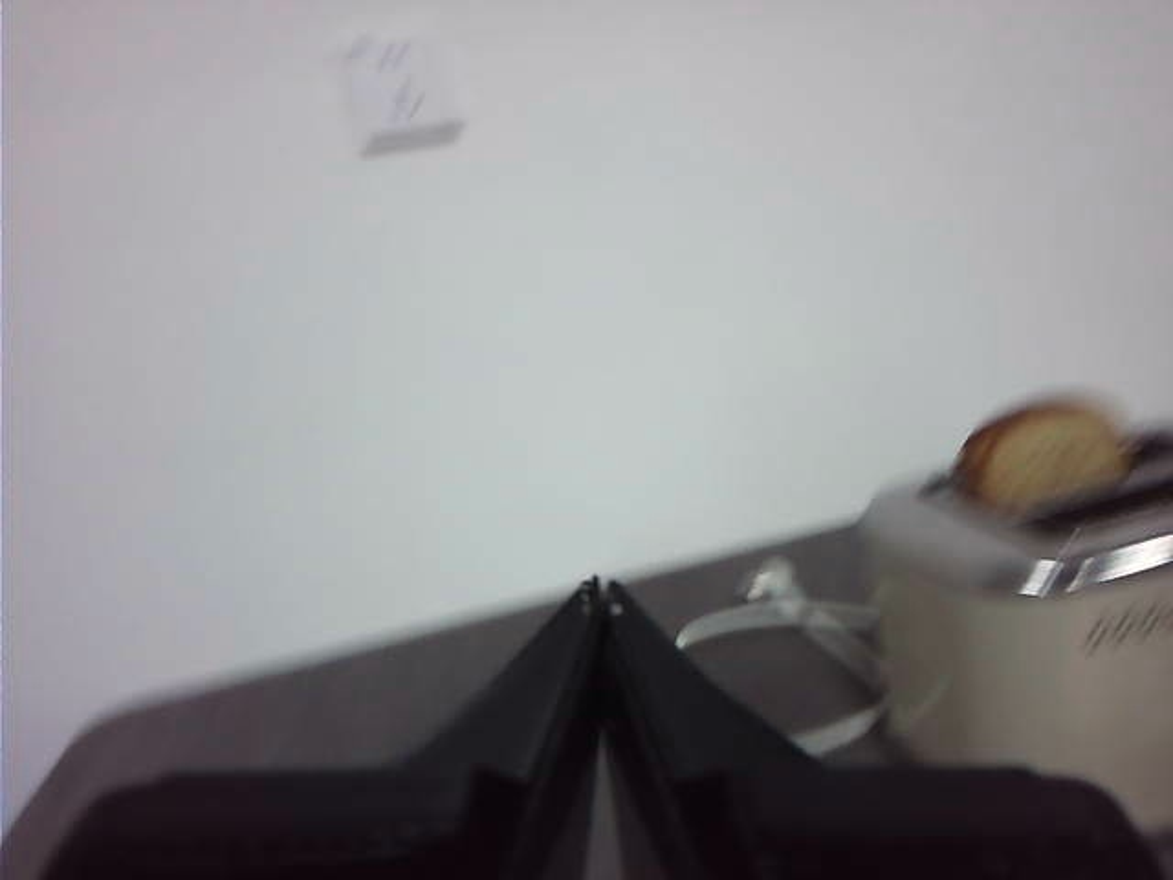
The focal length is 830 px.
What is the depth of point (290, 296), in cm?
71.6
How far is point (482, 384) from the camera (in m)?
0.77
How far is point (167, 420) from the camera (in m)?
0.71
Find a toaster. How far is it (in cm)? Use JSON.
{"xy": [1029, 624], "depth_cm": 38.4}
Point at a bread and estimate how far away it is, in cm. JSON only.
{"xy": [1049, 450], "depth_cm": 47.2}
